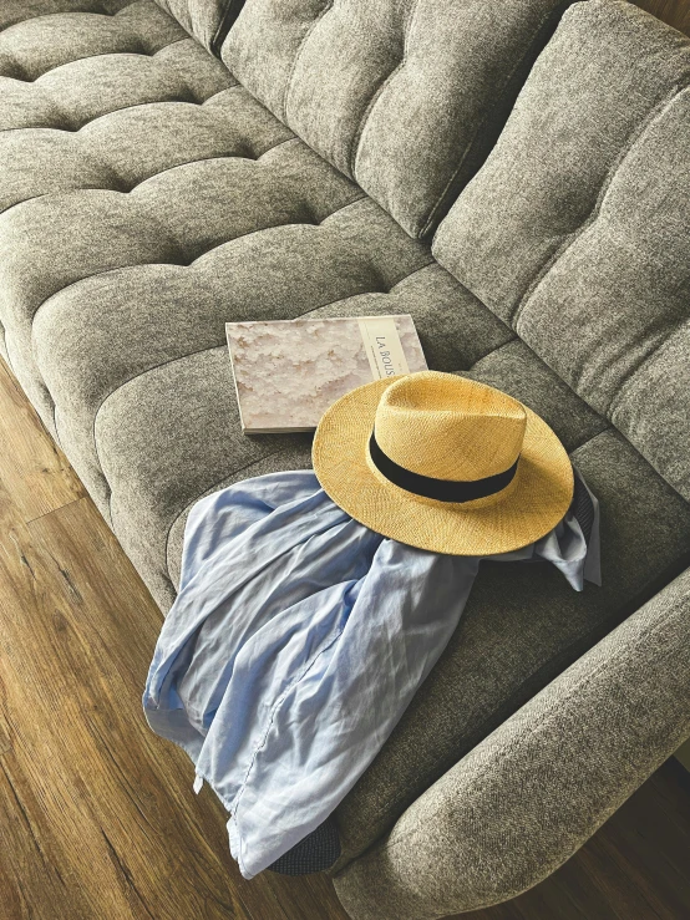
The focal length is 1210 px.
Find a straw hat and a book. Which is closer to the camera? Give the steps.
Straw hat: at (442, 463), depth: about 141.7 cm
Book: at (313, 366), depth: about 166.3 cm
Compare the depths: 141.7 < 166.3
Closer: straw hat
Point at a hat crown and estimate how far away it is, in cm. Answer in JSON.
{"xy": [450, 427], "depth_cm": 139.9}
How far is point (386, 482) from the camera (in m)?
1.474
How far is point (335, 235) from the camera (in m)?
1.906
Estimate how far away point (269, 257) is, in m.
1.825
